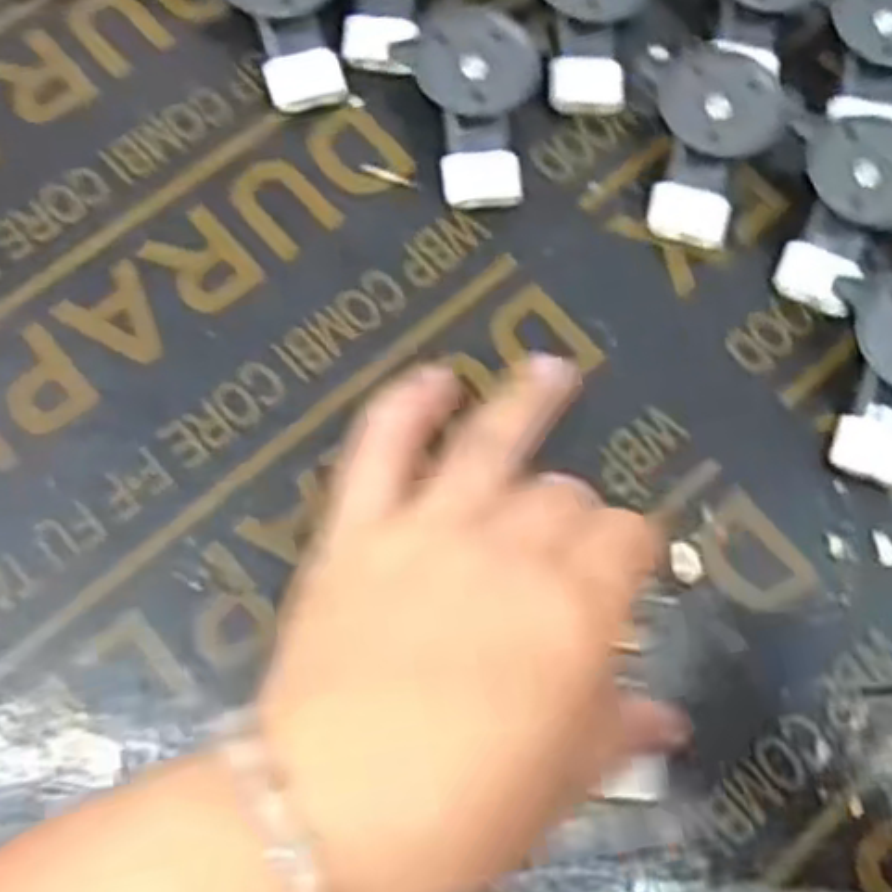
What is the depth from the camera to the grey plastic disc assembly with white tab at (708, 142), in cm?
43.0
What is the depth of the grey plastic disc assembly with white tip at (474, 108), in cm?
43.3
